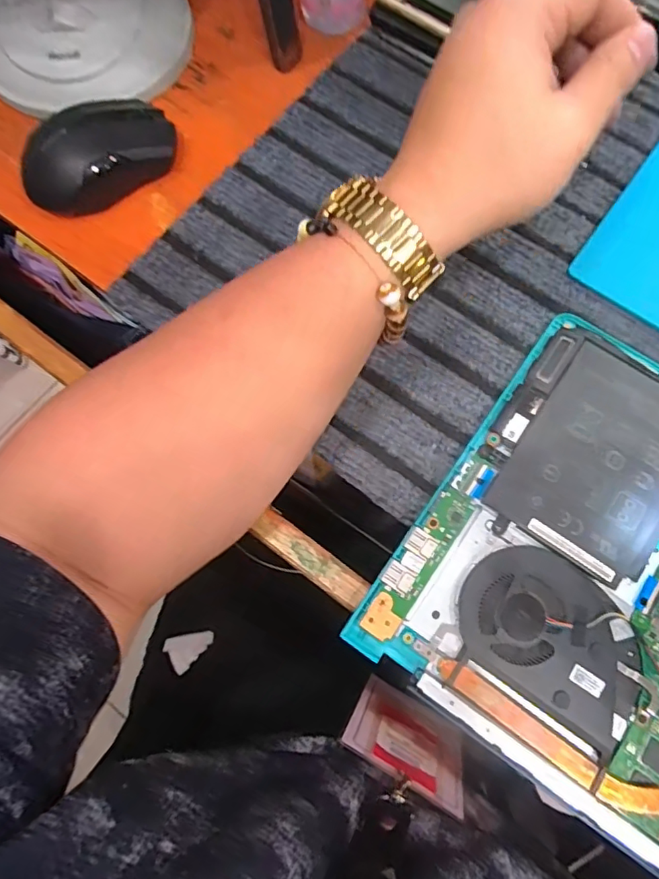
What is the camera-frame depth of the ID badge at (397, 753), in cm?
40.4
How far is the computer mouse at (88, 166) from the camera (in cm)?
33.9
